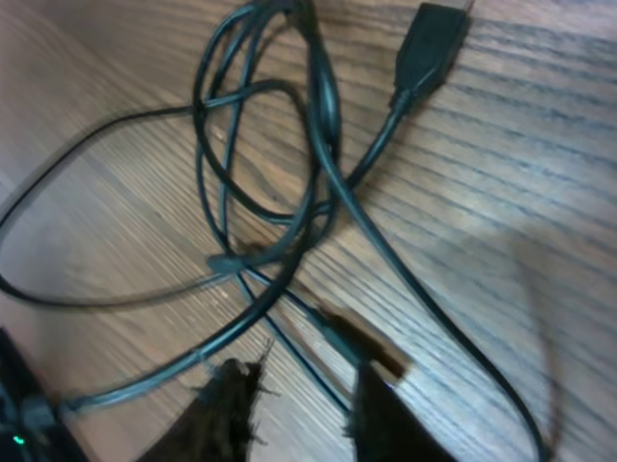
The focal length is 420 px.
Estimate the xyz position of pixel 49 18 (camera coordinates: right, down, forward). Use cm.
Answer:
(-18.8, -15.4, 29.8)

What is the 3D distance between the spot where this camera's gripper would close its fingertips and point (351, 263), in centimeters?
9.1

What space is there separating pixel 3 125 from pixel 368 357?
39.9cm

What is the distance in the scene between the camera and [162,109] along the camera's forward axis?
0.240 m

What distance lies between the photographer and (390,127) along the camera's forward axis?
0.483 feet

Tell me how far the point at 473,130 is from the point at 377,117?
3.7 centimetres

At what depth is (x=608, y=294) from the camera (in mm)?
128

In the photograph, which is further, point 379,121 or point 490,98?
point 379,121

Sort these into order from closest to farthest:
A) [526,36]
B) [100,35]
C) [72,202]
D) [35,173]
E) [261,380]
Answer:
[526,36]
[261,380]
[100,35]
[72,202]
[35,173]

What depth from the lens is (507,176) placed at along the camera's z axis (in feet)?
0.455

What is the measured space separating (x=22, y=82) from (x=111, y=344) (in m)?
0.229

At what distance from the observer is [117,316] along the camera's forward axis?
1.033ft

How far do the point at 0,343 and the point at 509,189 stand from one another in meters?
0.553

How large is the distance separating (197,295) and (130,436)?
17.4 cm

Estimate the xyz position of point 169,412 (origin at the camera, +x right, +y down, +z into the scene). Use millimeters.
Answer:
(-99, 130, 296)

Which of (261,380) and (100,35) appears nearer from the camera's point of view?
(261,380)

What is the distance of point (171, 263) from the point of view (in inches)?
10.30

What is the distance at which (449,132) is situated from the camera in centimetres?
14.7

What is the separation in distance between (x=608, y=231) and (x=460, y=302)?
0.053 meters

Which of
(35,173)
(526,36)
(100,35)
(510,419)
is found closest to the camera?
(526,36)

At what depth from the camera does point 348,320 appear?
0.188 meters

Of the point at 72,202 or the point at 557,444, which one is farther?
the point at 72,202

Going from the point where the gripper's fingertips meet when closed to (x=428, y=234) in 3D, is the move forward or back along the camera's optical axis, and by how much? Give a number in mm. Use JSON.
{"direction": "forward", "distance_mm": 64}

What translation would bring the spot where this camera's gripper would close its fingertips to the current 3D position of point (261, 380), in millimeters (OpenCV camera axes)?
(-25, 48, 135)

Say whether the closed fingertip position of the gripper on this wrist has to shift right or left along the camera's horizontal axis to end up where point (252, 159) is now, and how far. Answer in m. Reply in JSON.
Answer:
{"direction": "left", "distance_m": 0.027}

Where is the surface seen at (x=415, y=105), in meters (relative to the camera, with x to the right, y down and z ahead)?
(0.039, -0.046, 0.153)

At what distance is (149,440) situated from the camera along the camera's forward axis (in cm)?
32.0
